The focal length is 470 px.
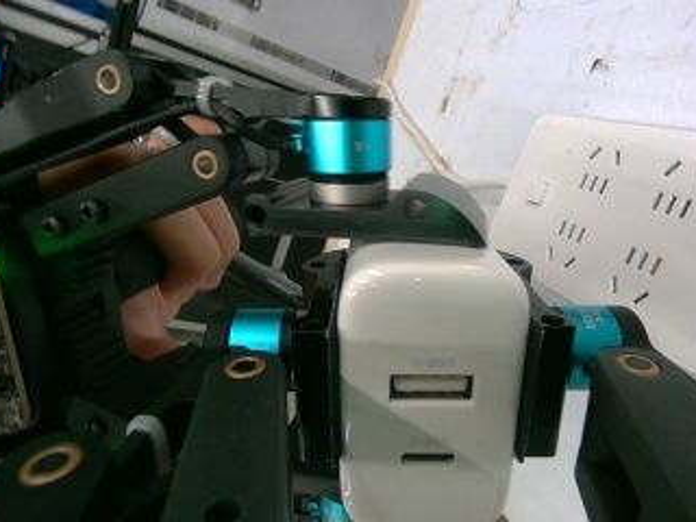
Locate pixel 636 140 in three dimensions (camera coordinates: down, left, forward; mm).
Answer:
(-55, -130, 208)

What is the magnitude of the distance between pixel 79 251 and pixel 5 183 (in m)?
0.016

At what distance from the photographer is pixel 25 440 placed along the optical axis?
92 millimetres

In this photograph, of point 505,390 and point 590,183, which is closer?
point 505,390

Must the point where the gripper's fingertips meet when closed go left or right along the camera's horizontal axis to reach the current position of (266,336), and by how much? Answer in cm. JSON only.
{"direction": "left", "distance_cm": 2.9}

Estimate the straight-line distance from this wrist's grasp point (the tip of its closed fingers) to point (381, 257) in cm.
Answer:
5.6

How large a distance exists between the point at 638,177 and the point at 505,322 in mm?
181

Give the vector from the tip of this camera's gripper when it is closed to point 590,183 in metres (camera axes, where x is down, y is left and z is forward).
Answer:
(-0.044, -0.106, 0.114)

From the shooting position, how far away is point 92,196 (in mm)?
74

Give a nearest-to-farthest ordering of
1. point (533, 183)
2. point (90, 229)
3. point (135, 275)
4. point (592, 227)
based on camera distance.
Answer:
point (90, 229)
point (135, 275)
point (592, 227)
point (533, 183)

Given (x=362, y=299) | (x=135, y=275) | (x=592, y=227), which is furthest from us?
(x=592, y=227)

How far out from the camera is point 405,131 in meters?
0.482

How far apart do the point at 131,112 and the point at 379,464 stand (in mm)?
61

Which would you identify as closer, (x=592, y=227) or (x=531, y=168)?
(x=592, y=227)

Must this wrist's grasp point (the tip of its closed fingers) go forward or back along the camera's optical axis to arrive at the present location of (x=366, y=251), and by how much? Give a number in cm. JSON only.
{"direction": "back", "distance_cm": 5.2}

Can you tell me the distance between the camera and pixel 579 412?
0.770 feet

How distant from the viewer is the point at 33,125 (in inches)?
2.80

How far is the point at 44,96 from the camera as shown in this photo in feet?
0.229

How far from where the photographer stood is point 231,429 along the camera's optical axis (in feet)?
0.234

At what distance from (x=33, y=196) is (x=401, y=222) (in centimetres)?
6.6

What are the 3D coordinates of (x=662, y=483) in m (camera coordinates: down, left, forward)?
(0.030, -0.042, 0.062)

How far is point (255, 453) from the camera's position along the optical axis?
6.7 centimetres

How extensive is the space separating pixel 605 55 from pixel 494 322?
27.7cm

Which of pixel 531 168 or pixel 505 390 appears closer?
pixel 505 390

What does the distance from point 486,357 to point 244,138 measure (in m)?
0.049

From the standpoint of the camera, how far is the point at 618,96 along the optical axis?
0.256 m

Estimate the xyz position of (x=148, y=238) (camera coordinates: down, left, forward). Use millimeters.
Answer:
(-6, 55, 133)
